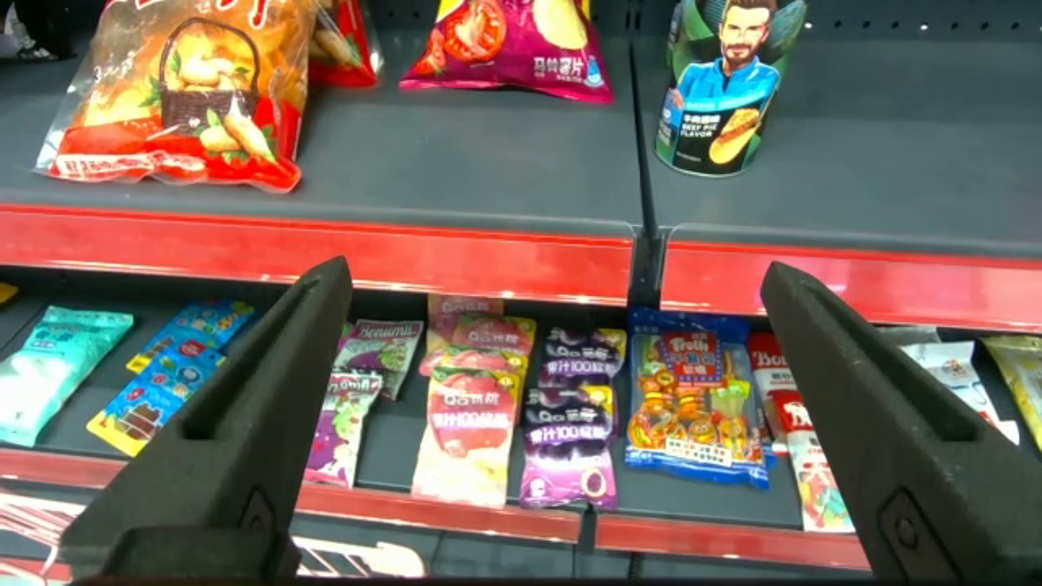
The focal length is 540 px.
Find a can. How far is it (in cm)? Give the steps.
Location: (733, 34)
Edges: (670, 76), (775, 90)
Size in pixels = √((775 - 670)² + (90 - 76)²) = 106 px
Actual size ≈ 5.9 cm
Distance from the camera = focal length · actual size / size in pixels = 540 · 5.9 / 106 = 30.1 cm
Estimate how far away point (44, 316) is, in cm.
100.0
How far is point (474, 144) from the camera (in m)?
0.381
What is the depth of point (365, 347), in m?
0.757
